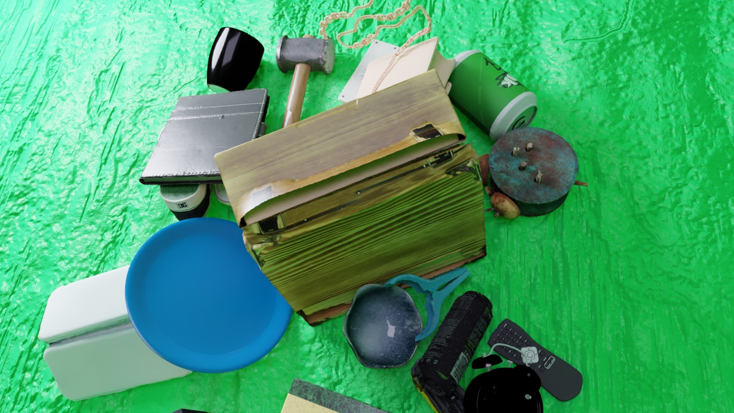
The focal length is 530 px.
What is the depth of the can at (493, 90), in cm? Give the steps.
Edges: (454, 57), (529, 125)
Real size across the line of sight ~ 15.3 cm
Apparent size = sqrt((529 - 454)**2 + (125 - 57)**2) = 101 px
Depth = focal length * real size / apparent size = 530 * 15.3 / 101 = 80.3 cm
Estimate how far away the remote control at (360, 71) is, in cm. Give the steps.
Edges: (387, 42), (338, 99)
Real size across the line of sight ~ 12.8 cm
Apparent size = sqrt((387 - 338)**2 + (99 - 42)**2) = 75 px
Depth = focal length * real size / apparent size = 530 * 12.8 / 75 = 90.5 cm
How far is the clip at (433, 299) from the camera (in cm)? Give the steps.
Edges: (466, 267), (415, 341)
Real size across the line of sight ~ 11.5 cm
Apparent size = sqrt((466 - 415)**2 + (341 - 267)**2) = 90 px
Depth = focal length * real size / apparent size = 530 * 11.5 / 90 = 67.7 cm
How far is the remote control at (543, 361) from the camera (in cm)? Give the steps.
Edges: (495, 329), (579, 393)
Real size across the line of sight ~ 13.6 cm
Apparent size = sqrt((579 - 495)**2 + (393 - 329)**2) = 106 px
Depth = focal length * real size / apparent size = 530 * 13.6 / 106 = 68.0 cm
